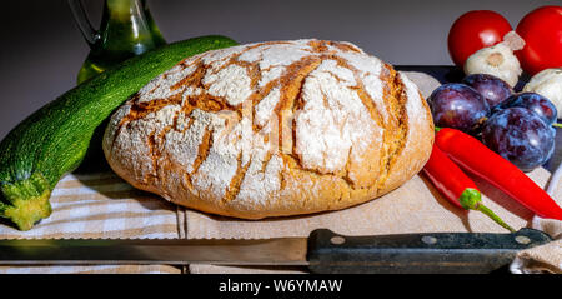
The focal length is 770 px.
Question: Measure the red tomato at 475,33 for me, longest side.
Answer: 5.5 centimeters.

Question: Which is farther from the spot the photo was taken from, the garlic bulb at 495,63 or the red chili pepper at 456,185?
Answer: The garlic bulb.

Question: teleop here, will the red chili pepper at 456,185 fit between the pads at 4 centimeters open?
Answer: Yes.

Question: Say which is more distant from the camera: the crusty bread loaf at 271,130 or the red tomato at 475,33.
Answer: The red tomato.

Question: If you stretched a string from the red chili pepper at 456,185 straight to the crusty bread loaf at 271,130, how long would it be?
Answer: 11.6 centimeters.

